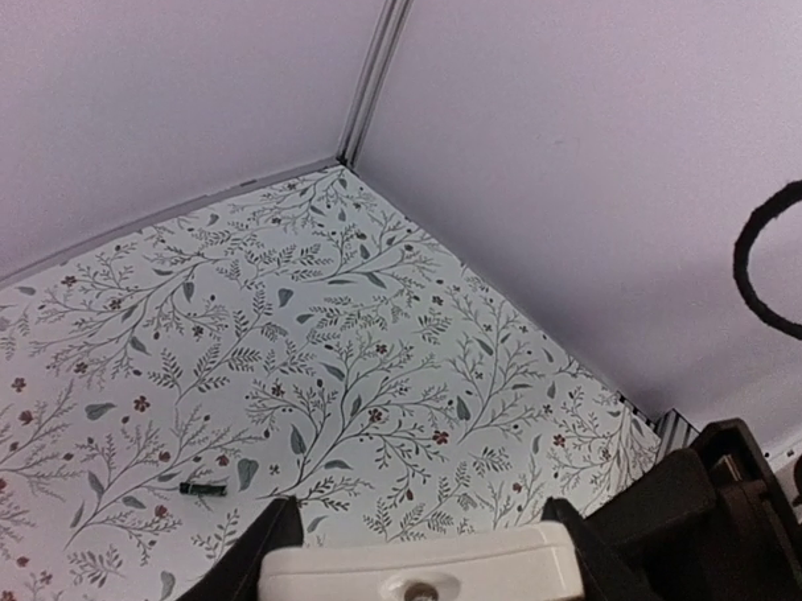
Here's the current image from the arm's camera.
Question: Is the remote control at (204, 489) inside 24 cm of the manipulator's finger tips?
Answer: No.

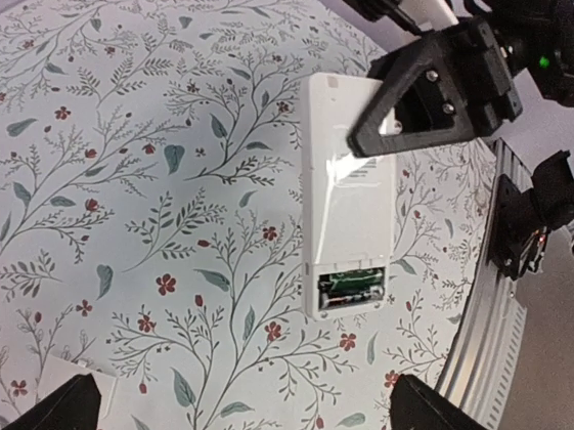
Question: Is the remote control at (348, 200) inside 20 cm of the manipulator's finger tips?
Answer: Yes.

